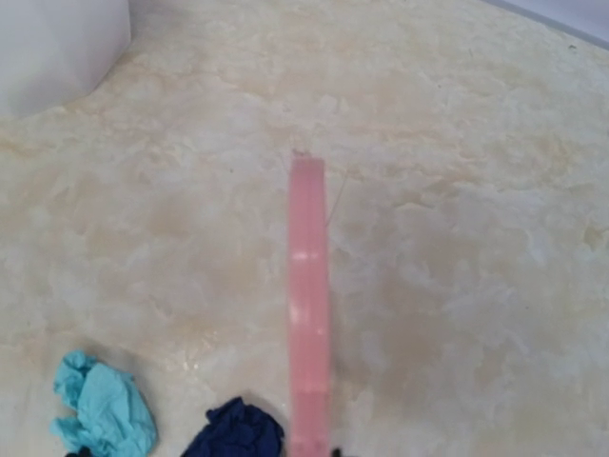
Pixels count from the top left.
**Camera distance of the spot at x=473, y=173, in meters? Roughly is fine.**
0.34

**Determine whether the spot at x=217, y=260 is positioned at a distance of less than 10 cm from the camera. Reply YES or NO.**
NO.

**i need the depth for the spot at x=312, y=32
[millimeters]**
395

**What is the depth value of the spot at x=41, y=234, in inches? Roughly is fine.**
11

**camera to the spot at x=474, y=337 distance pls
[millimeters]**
281

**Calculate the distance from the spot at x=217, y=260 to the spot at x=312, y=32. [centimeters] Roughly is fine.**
22

